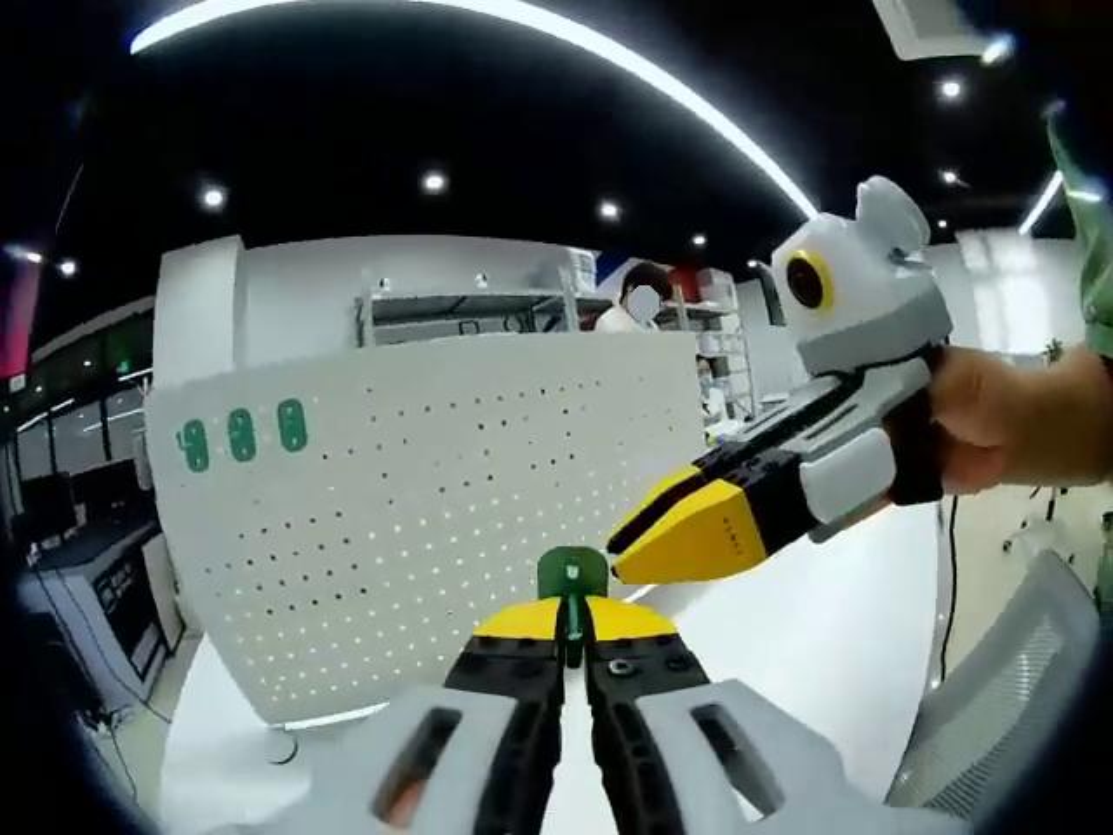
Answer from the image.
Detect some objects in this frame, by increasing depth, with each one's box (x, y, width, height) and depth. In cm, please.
1. white pegboard: [146, 334, 558, 390], 27.4 cm
2. metal shelving rack: [357, 282, 398, 132], 207.1 cm

